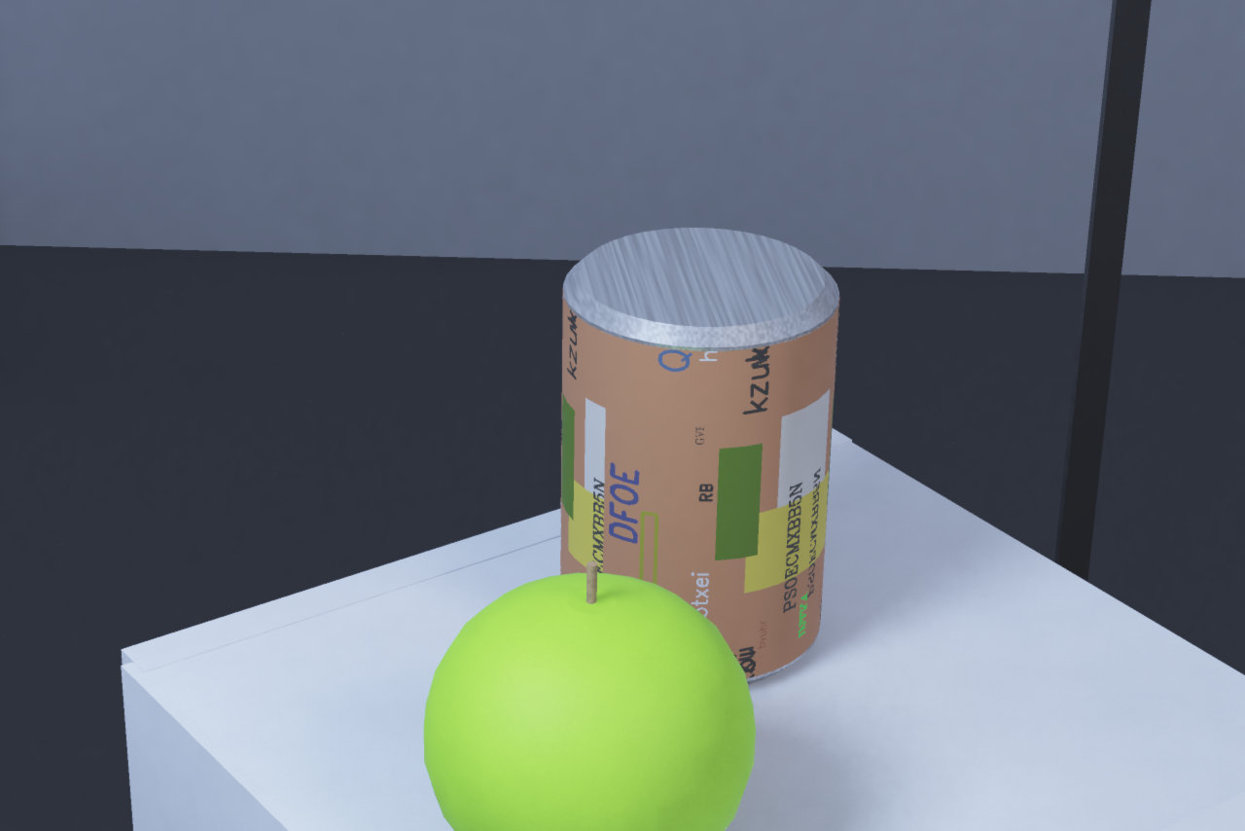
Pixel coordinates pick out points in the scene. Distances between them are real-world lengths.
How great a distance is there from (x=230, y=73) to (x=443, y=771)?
341.4cm

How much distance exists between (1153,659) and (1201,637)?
242.9 cm

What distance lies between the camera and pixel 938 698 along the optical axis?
742 millimetres

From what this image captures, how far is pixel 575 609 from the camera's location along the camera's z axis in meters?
0.636

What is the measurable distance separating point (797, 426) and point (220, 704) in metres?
0.173

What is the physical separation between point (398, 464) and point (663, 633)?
285.8 cm

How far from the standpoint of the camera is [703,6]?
3895 mm

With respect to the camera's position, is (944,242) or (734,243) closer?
(734,243)

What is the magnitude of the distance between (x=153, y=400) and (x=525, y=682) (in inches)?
120.75

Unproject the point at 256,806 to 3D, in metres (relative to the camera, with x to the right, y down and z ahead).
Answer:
(-0.094, 0.100, 0.694)

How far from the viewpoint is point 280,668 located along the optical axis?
0.749m

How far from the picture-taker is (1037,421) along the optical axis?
361.9cm

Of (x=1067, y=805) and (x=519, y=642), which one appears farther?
(x=1067, y=805)

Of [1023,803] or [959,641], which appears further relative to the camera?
[959,641]

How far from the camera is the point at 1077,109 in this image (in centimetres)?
395.1

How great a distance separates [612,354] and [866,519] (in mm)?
159

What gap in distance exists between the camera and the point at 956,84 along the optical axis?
3.938m

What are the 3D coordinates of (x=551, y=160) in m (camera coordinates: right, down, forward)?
(-0.104, -0.378, 4.006)

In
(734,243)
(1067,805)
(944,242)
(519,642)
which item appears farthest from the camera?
(944,242)

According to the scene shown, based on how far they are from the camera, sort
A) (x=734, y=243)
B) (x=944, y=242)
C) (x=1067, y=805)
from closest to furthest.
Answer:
(x=1067, y=805)
(x=734, y=243)
(x=944, y=242)

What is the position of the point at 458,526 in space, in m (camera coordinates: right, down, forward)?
(-0.202, 0.137, 3.331)

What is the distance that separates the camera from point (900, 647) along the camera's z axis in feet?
2.510

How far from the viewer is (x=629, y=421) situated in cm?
70.7
